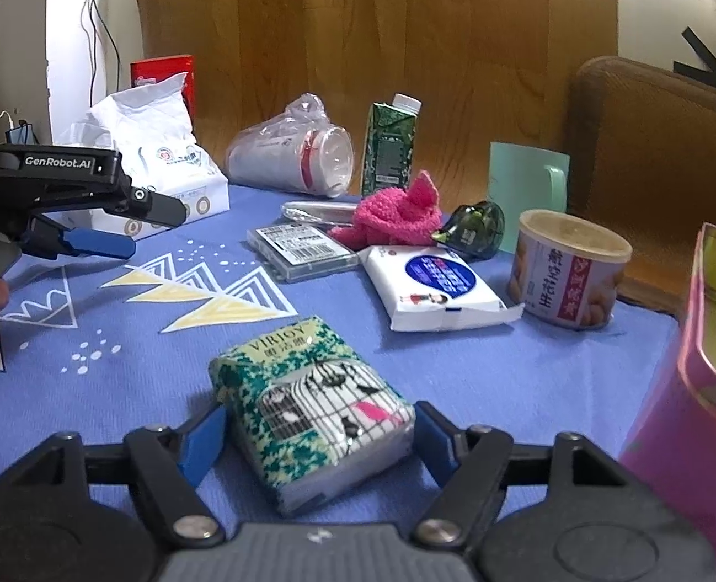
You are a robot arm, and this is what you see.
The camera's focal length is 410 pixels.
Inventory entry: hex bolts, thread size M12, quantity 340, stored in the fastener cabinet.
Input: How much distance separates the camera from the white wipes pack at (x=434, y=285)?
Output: ~24.1 cm
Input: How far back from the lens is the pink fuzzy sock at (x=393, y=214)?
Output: ~28.4 cm
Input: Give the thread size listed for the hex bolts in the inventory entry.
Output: M12
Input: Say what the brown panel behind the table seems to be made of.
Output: Wood
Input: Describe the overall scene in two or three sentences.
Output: A table covered with a blue cloth printed with white and yellow triangles holds various household items, including packs in plastic wrapping, a carton, a light green mug and a bright pink fuzzy item. In the foreground, a black gripper with blue pads is around a green patterned pack. Another black gripper arm reaches in from the left, and a wooden panel and a brown backrest are visible behind the table.
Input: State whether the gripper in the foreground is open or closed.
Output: Open, around a pack
